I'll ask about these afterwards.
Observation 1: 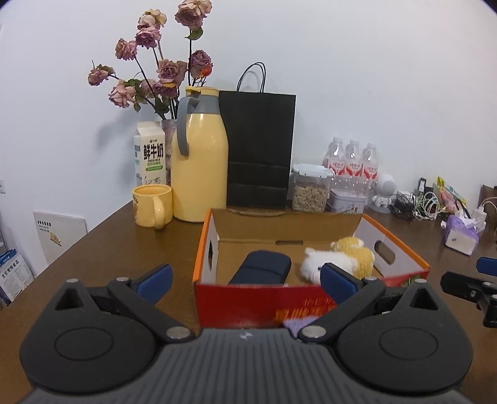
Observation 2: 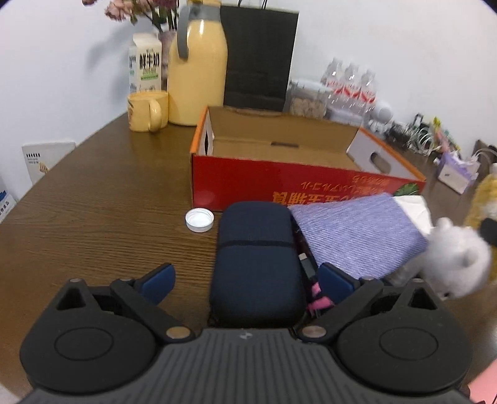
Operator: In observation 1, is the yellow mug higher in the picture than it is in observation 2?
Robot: no
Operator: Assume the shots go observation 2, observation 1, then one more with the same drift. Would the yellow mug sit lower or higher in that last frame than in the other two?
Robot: lower
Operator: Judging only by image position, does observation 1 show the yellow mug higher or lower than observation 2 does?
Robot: lower
